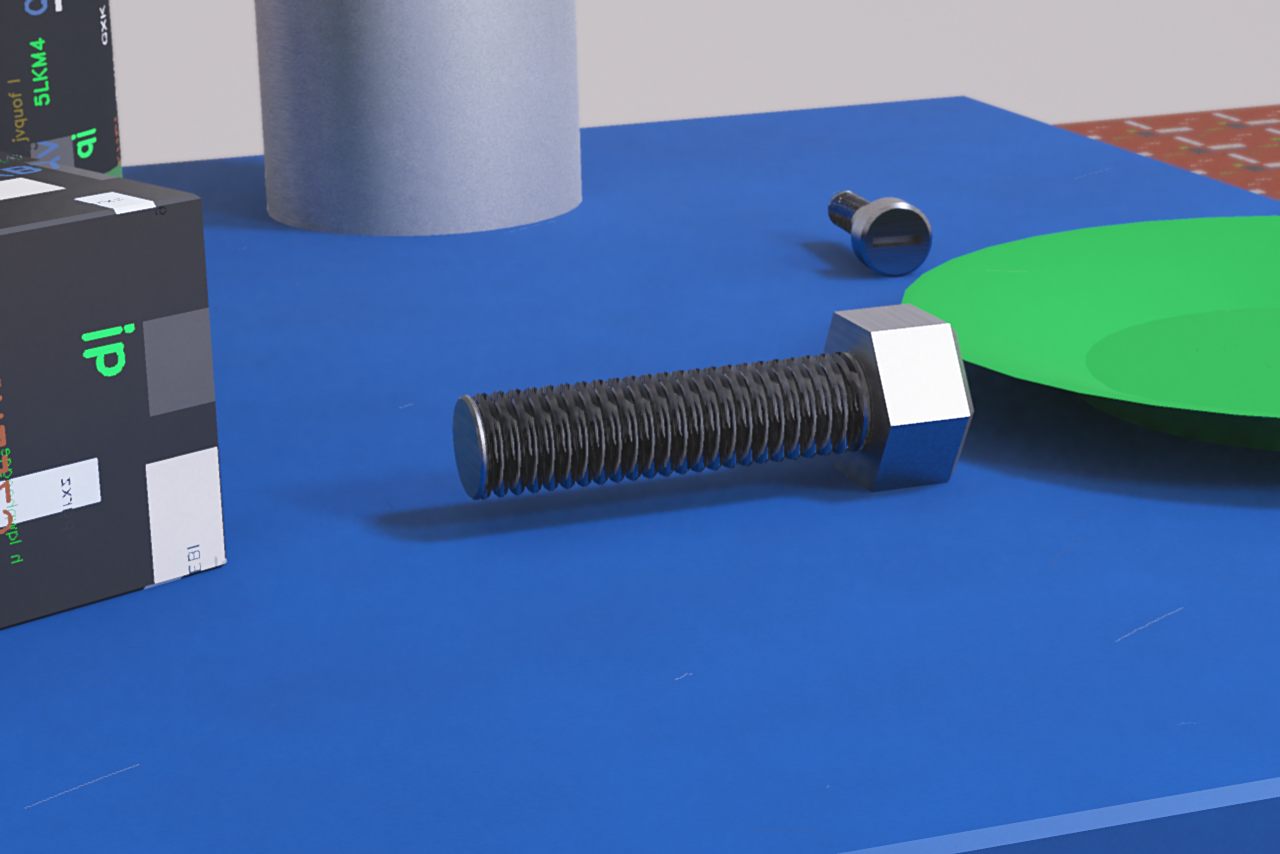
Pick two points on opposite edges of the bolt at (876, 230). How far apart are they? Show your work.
True size ~ 1.8 cm
Opposite edges: (858, 258), (898, 199)
Apparent size = sqrt((898 - 858)**2 + (258 - 199)**2) = 71 px
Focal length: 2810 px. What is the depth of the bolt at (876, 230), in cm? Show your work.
Distance = focal length * true size / apparent size = 2810 * 1.8 / 71 = 71.2 cm
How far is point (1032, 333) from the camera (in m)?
0.609
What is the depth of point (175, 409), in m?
0.485
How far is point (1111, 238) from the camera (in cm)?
66.8
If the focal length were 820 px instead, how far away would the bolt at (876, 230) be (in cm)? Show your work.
Distance = focal length * true size / apparent size = 820 * 1.8 / 71 = 20.8 cm
